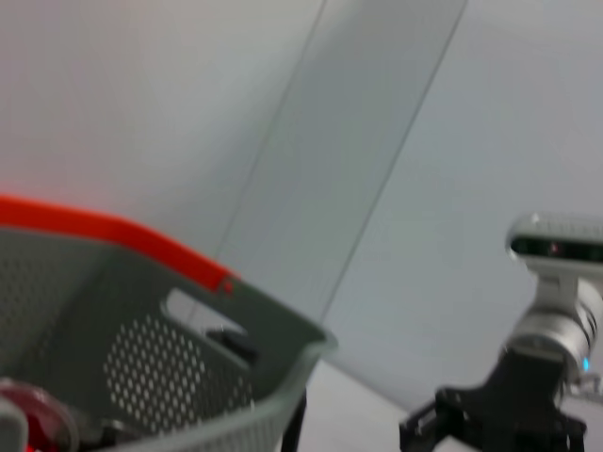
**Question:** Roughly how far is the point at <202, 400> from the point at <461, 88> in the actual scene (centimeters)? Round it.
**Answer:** Roughly 69cm in a straight line.

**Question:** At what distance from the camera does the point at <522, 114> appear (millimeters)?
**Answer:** The depth is 885mm.

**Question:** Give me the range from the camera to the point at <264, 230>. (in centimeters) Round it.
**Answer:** That's 76cm.

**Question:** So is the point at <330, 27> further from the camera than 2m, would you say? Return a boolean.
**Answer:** False

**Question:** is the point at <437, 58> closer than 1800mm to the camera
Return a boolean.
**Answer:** True

